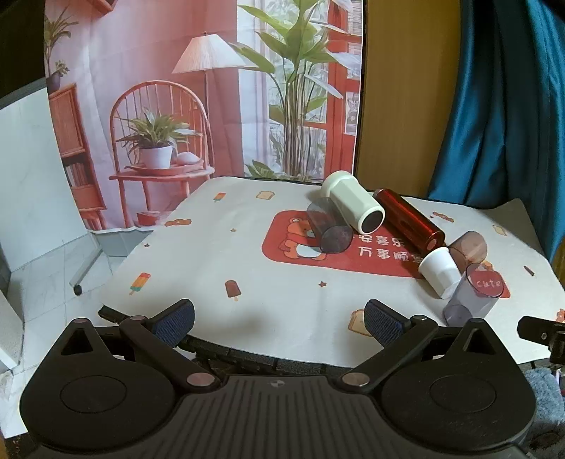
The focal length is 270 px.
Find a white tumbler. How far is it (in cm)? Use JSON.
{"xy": [360, 209], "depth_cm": 47.6}
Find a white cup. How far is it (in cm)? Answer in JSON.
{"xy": [438, 267], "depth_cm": 35.8}
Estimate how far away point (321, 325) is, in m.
0.34
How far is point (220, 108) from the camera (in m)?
0.76
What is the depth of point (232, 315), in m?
0.35
